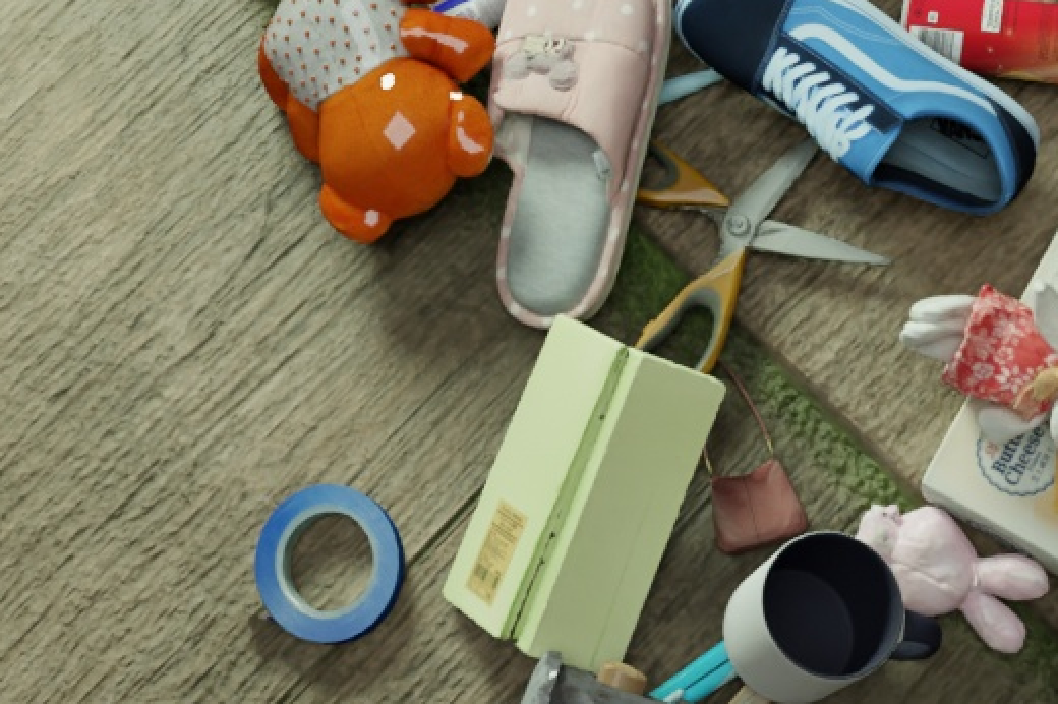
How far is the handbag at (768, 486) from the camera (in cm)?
112.1
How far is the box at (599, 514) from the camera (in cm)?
109.3
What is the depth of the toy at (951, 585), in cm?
106.5
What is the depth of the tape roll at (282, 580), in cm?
113.9
